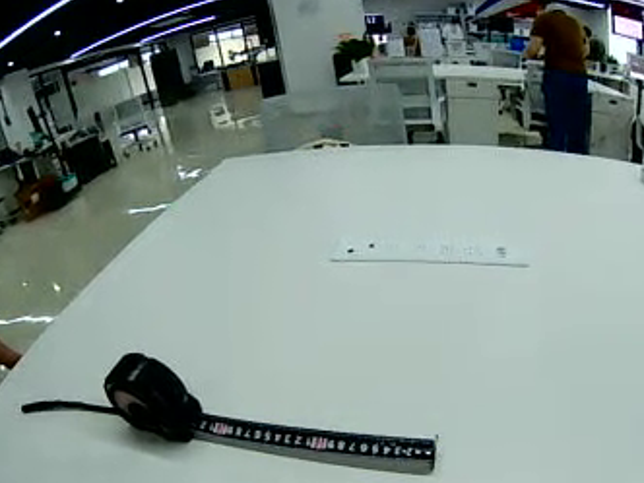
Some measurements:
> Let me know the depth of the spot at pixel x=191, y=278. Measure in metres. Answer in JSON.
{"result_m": 0.63}
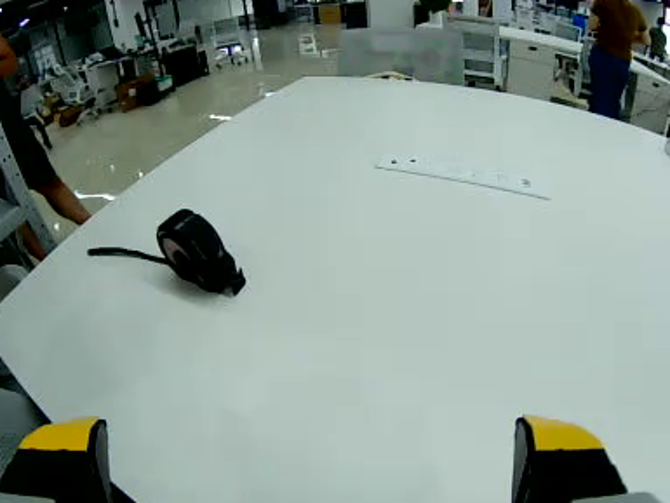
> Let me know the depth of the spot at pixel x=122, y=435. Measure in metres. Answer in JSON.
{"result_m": 0.27}
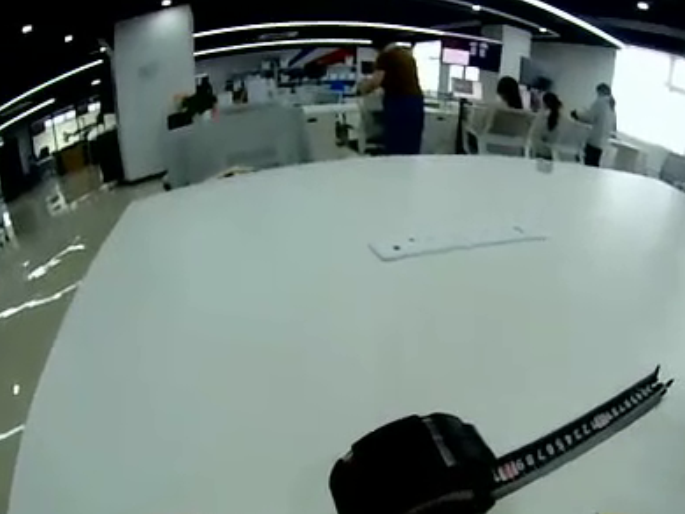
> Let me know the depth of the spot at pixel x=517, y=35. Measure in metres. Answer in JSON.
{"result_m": 5.92}
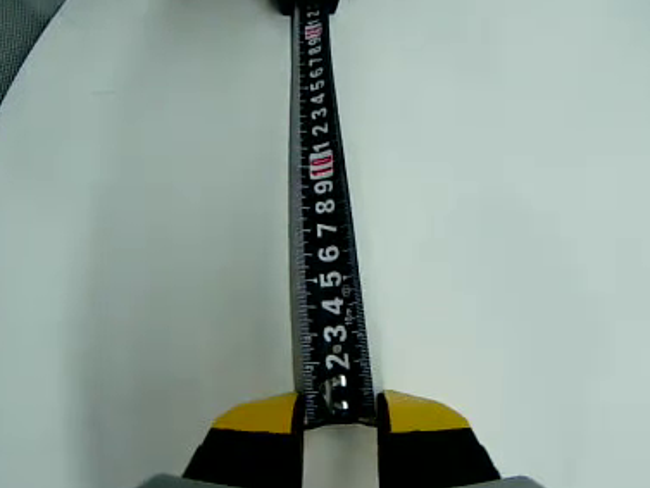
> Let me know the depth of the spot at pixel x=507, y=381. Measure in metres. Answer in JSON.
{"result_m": 0.13}
